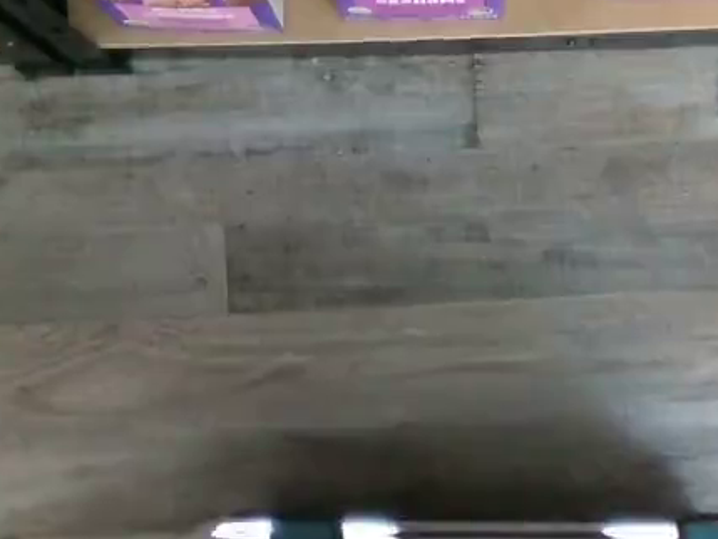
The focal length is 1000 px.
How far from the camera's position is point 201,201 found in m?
0.96

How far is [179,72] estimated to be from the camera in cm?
97.1

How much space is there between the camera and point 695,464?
0.90 m

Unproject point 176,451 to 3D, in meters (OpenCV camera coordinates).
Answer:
(-0.168, 0.167, 0.941)

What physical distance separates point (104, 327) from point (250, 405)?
0.505 feet

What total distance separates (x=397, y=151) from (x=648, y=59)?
0.25 meters

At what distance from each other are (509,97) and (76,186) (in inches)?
16.24

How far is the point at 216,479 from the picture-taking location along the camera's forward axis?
0.94 meters

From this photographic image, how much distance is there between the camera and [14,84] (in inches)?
38.70

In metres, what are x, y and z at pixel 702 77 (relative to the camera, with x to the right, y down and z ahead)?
(0.318, -0.178, 0.927)

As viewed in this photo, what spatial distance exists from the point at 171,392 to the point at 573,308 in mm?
379

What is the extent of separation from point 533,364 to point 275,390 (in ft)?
0.79

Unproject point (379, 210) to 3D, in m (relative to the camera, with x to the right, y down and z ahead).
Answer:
(0.019, -0.055, 0.941)

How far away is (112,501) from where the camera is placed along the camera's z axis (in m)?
0.94

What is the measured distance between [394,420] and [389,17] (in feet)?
1.17

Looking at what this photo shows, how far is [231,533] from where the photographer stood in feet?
2.04

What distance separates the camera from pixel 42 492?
0.95 meters

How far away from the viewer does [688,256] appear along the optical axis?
0.91m
